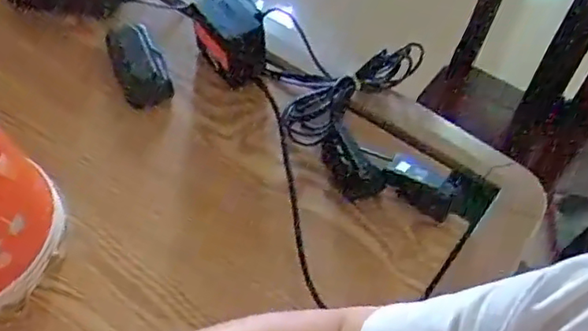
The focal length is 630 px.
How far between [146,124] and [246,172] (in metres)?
0.12

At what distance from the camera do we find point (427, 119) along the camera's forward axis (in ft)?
2.23

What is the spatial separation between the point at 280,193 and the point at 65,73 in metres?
0.27

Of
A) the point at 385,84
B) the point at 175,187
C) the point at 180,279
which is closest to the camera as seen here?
the point at 180,279

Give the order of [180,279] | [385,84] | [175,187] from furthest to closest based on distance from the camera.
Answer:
[385,84] → [175,187] → [180,279]

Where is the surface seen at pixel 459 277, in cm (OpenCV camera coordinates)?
(15.4, 10.4, 58.3)

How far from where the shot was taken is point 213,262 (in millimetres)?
571

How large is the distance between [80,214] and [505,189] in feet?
1.35

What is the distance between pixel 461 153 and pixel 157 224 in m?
0.31

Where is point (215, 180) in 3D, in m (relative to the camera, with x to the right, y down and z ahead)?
(-0.078, 0.015, 0.625)

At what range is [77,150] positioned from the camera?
0.63 metres

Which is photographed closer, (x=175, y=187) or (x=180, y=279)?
(x=180, y=279)

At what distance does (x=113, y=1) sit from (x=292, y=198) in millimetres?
334

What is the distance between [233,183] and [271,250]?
0.280 ft

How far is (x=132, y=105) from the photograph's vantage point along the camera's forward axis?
2.193 ft

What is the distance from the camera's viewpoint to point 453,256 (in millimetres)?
585

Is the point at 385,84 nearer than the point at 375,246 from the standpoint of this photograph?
No

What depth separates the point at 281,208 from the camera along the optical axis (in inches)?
23.61

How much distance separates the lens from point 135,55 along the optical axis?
68.1 centimetres

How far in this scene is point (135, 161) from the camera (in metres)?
0.63

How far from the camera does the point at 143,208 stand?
604 millimetres

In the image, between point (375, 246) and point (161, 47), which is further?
point (161, 47)

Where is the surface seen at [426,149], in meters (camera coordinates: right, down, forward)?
(0.133, -0.016, 0.632)
